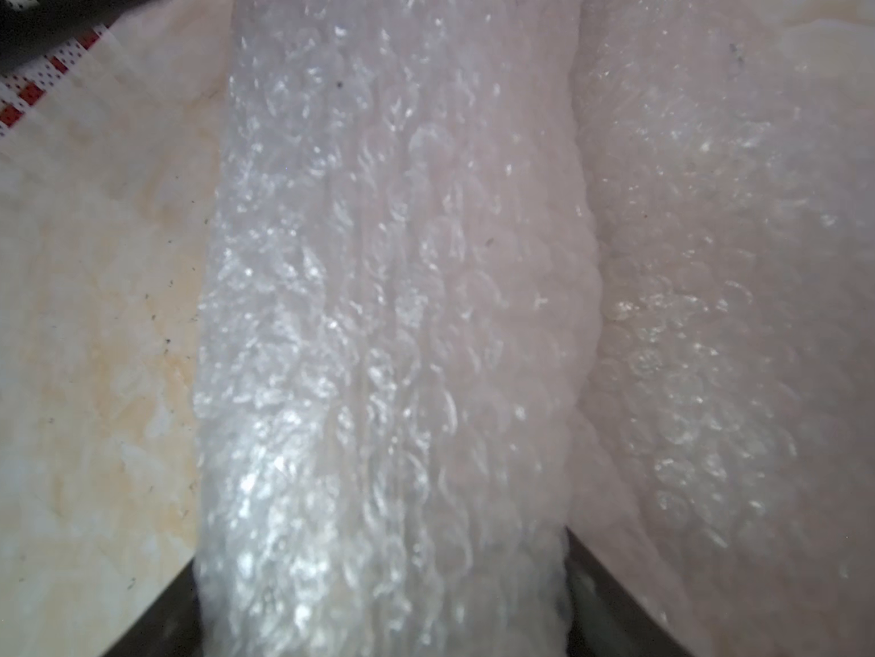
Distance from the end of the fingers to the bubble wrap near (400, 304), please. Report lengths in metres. 0.065 m.
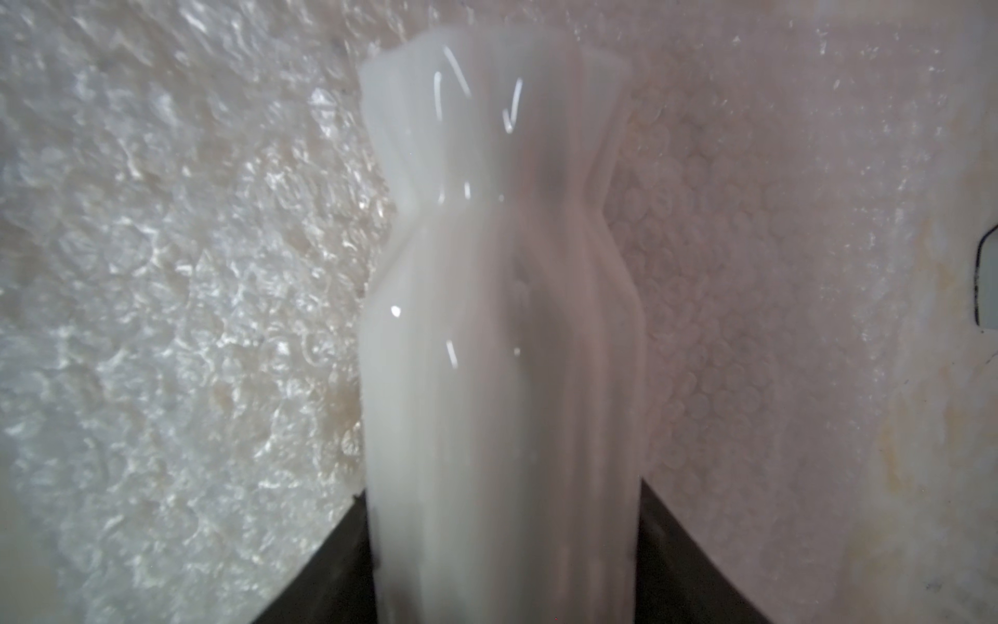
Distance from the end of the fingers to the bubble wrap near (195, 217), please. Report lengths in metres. 0.104 m.
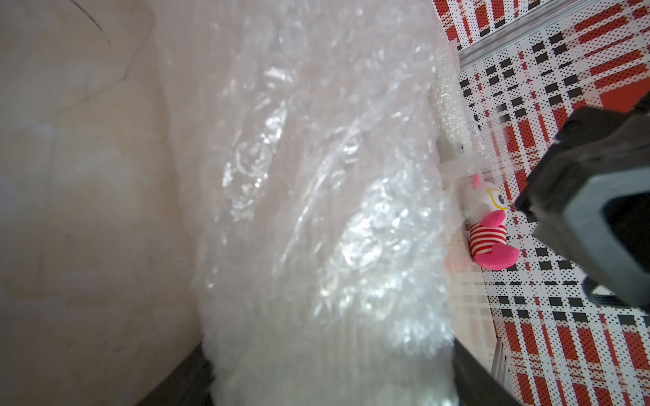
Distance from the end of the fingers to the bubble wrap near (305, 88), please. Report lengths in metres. 0.086 m.
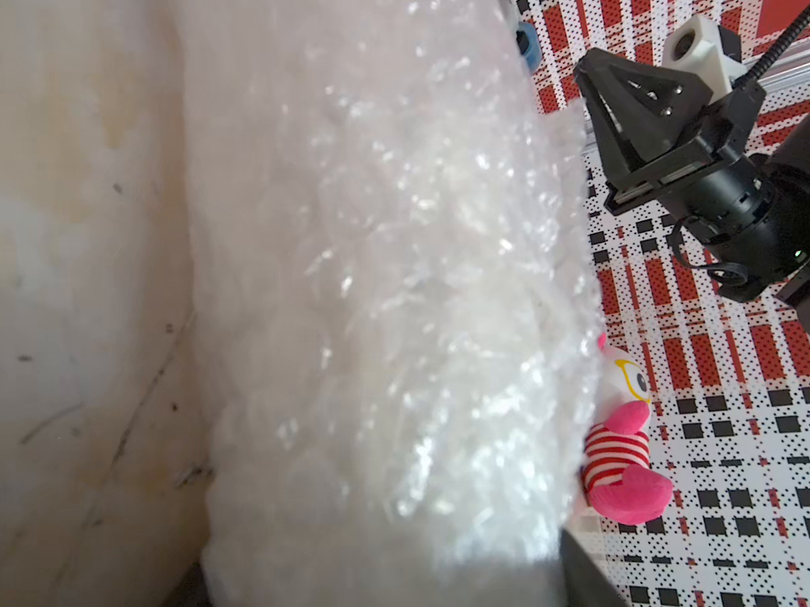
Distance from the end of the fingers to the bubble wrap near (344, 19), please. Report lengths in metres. 0.094 m.
